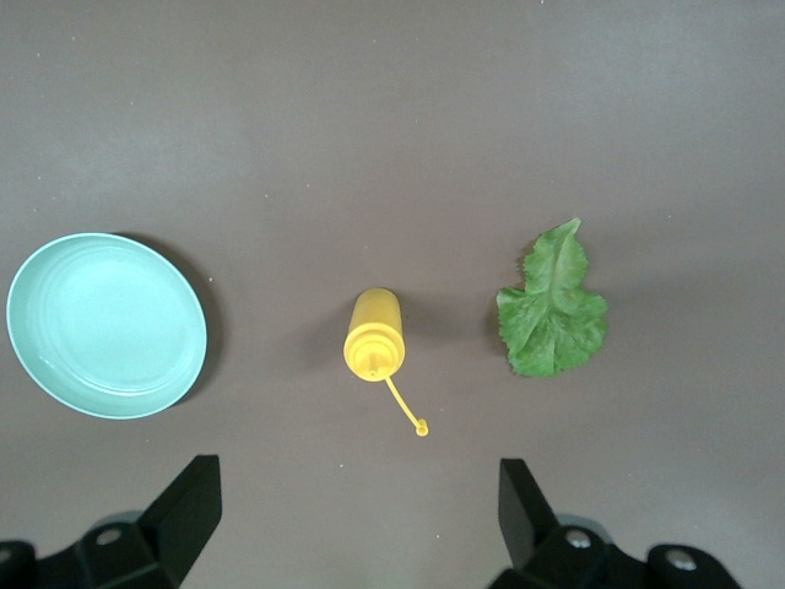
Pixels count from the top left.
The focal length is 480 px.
> If the gripper were moved 600 millimeters forward, would its fingertips pass beyond the mint-green plate at (107, 328)? Answer yes or no.
Yes.
> The yellow squeeze bottle: which way does the mint-green plate at (107, 328) have to move to get there, right or left?
Right.
> The leaf doesn't move. Which way, right or left, does the yellow squeeze bottle need to travel in the image to reach it?
Right.
